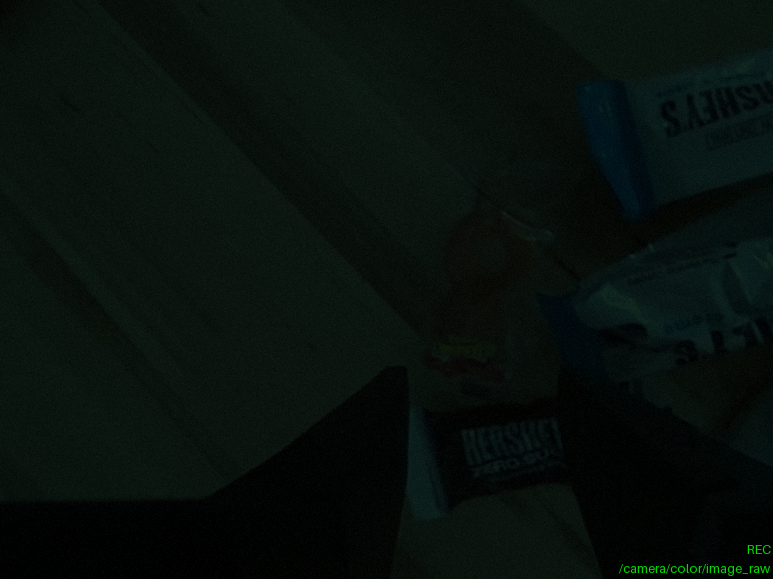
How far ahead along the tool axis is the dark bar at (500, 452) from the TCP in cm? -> ~2.7 cm.
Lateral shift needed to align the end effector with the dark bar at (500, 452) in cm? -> Right: 0.5 cm.
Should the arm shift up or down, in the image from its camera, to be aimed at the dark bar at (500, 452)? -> Down.
